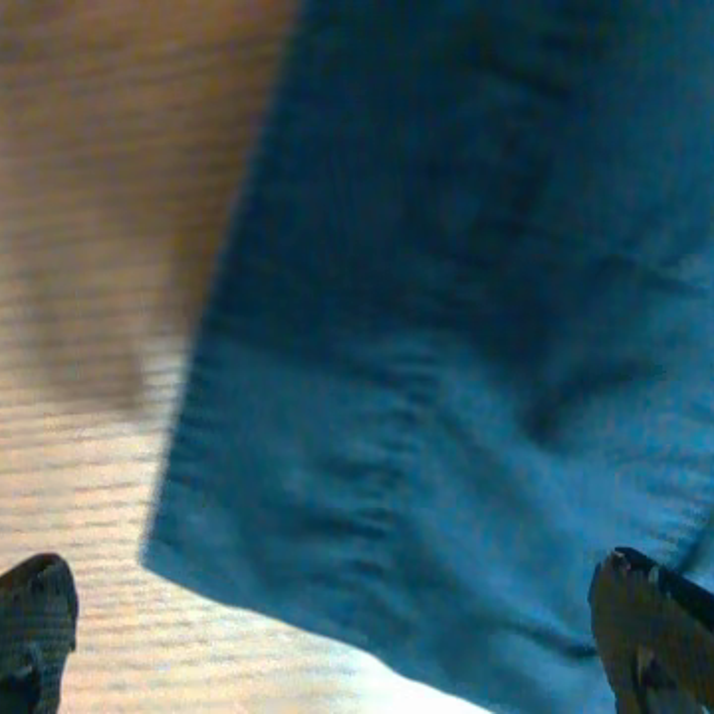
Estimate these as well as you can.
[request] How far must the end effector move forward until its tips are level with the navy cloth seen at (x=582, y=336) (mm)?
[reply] 35 mm
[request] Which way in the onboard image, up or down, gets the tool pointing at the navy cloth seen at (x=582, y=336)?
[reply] Up
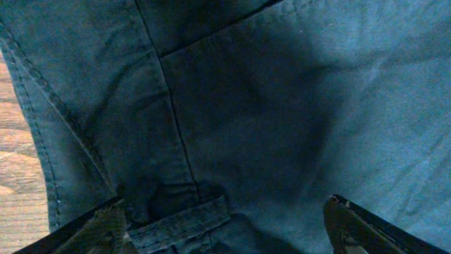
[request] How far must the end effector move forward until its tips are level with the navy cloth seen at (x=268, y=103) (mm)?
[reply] 50 mm
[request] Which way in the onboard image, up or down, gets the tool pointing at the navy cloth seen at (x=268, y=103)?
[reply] Up
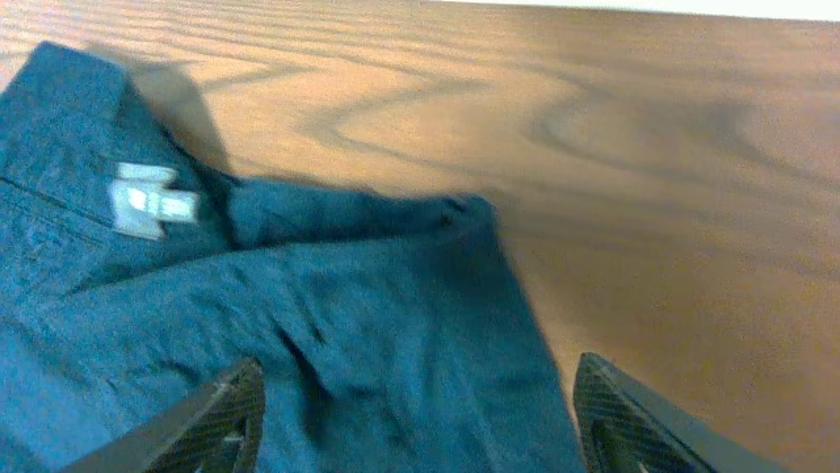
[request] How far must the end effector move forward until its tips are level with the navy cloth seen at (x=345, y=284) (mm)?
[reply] 113 mm
